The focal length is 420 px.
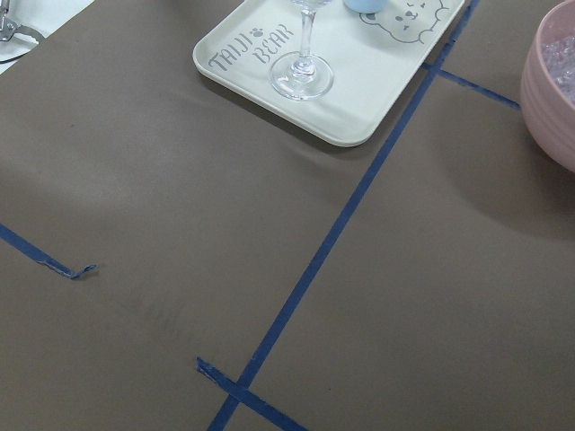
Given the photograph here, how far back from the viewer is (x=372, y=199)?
15.72 inches

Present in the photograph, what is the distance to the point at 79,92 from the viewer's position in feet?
1.462

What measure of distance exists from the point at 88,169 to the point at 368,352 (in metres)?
0.308

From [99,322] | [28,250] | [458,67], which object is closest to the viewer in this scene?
[99,322]

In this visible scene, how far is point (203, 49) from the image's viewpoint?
0.470 metres

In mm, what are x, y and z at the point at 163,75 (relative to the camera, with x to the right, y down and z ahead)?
(-138, -157, 461)

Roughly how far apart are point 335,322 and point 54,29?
23.97 inches

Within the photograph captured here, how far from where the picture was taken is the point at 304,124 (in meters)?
0.424

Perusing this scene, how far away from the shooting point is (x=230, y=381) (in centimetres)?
32.2

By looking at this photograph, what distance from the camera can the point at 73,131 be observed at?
423 mm

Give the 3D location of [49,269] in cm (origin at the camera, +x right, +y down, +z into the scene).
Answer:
(-20.4, 4.4, 35.7)

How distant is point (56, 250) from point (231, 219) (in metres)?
0.154

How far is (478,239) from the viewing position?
1.261ft

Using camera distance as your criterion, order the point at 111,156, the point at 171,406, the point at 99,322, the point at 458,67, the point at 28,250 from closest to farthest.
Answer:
the point at 171,406 → the point at 99,322 → the point at 28,250 → the point at 111,156 → the point at 458,67

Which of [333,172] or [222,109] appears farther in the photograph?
[222,109]

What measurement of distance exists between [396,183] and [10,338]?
0.360m

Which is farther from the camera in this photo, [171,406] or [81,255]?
[81,255]

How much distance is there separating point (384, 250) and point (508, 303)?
4.44 inches

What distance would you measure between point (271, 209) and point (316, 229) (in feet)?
0.151

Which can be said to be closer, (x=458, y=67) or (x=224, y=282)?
(x=224, y=282)

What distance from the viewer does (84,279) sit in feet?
1.161

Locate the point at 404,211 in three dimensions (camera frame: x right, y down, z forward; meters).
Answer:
(0.110, -0.006, 0.395)

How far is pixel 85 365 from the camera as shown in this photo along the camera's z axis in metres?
0.323
